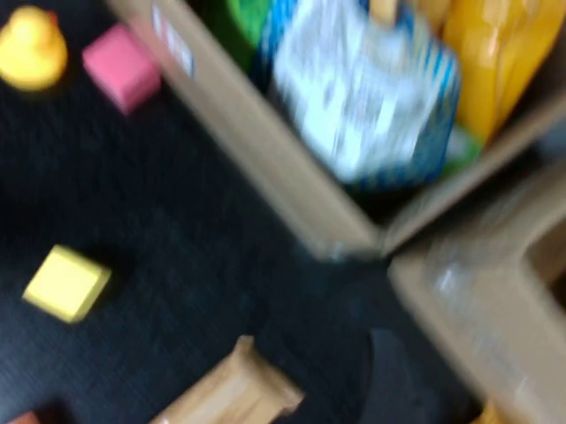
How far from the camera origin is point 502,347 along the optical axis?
30.4 cm

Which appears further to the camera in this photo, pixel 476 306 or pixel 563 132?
pixel 563 132

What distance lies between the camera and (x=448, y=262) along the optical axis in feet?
0.982

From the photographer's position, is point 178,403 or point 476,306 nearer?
point 476,306

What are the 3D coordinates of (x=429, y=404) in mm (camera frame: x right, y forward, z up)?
(113, 393, -137)

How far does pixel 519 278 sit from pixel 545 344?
0.143 feet

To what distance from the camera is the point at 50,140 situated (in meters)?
0.371

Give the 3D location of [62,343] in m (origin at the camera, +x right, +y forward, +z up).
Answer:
(-0.142, 0.359, -0.084)

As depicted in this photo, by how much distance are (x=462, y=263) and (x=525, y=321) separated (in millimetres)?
41

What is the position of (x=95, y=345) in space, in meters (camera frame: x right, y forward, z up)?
(-0.121, 0.362, -0.086)

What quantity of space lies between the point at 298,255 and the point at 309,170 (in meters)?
0.129

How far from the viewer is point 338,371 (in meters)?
0.388

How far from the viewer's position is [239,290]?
380 millimetres

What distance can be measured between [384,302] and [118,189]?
0.209m

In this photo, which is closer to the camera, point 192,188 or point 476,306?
point 476,306

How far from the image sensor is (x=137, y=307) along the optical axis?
0.368 meters

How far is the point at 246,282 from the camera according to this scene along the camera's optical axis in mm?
381

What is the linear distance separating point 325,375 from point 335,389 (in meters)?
0.013

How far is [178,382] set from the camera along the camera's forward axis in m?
0.368

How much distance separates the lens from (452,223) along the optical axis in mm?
379

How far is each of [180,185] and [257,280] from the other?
8.8 centimetres
